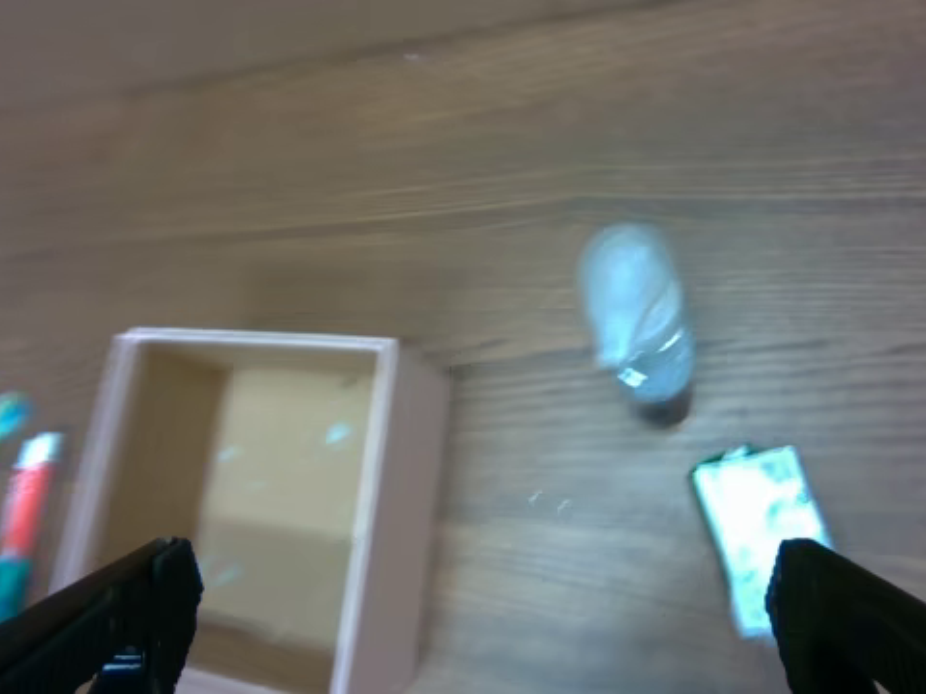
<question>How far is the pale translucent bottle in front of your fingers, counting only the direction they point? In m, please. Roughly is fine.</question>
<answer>0.16 m.</answer>
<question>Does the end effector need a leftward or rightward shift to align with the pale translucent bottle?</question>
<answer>Right.</answer>
